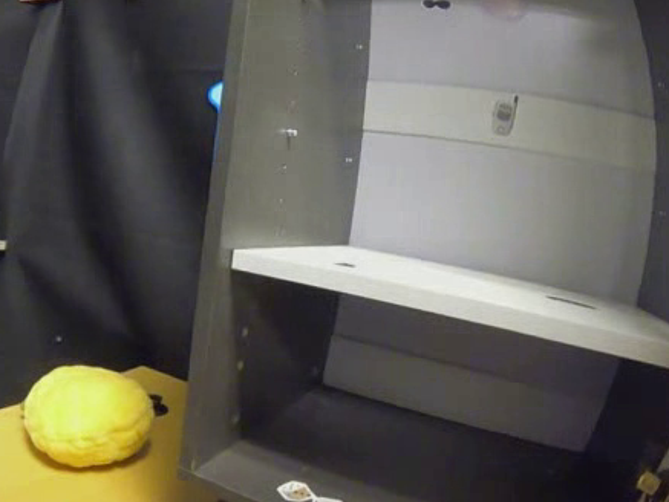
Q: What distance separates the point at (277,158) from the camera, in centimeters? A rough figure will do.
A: 39 centimeters
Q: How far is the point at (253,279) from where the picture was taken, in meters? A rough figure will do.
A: 0.39 meters
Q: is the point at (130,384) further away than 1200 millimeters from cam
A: no
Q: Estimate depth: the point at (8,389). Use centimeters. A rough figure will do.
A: 86 centimeters
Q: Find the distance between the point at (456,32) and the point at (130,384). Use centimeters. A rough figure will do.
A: 65 centimeters
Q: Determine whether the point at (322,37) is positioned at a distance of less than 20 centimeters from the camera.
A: no
